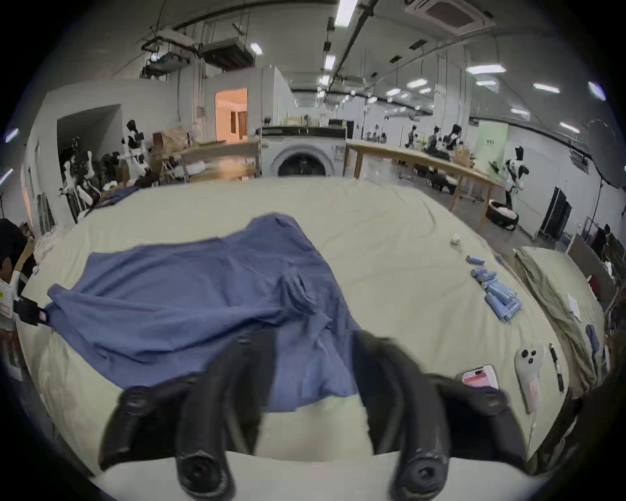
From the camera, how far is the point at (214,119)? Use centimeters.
Roughly 453.9 cm from the viewpoint.
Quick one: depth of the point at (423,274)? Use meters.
Somewhere near 0.325 m.
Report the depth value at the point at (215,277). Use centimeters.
Around 27.5 cm.
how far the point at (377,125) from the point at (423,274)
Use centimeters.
814.0 cm or so.
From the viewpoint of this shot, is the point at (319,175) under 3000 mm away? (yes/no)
yes
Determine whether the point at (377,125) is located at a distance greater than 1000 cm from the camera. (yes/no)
no
